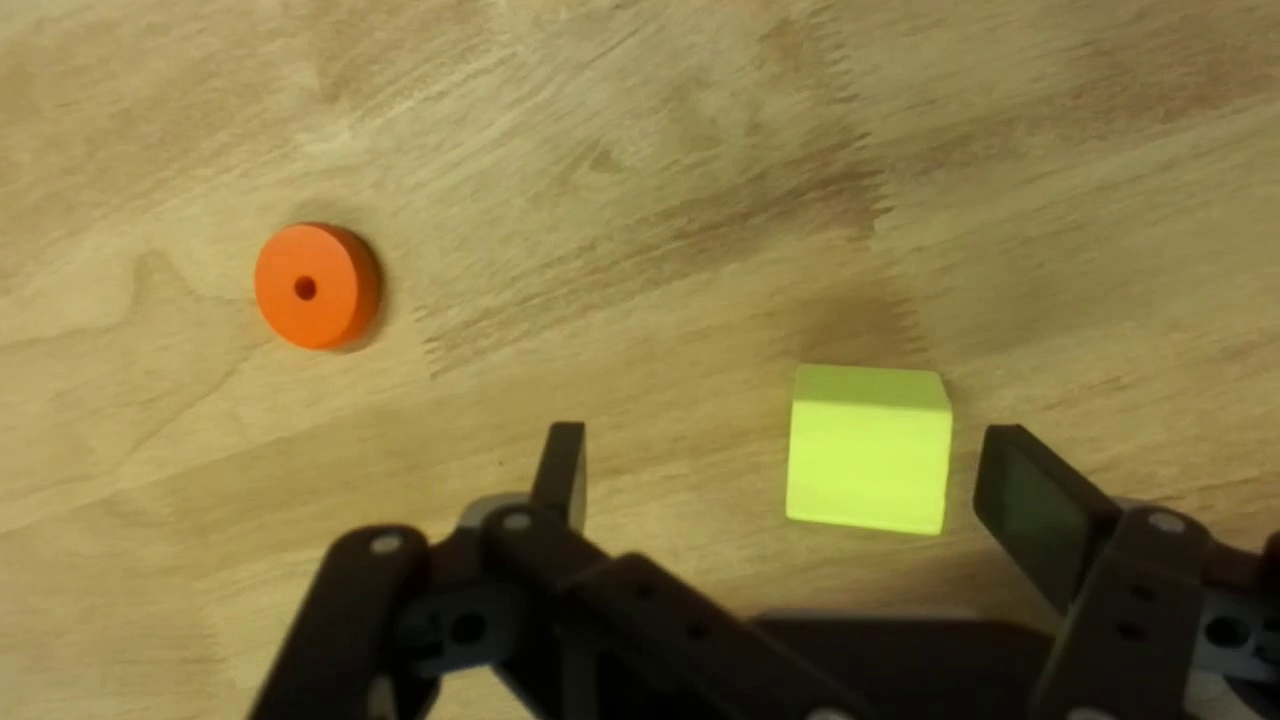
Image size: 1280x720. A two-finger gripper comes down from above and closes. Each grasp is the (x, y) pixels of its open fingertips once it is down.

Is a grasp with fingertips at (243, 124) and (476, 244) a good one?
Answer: No

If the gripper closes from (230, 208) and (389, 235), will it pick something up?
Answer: No

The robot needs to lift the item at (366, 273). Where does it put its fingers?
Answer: [[317, 189], [332, 384]]

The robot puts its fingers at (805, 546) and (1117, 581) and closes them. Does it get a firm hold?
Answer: No

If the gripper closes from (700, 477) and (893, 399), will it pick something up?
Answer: No

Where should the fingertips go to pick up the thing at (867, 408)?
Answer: [[749, 426], [984, 443]]

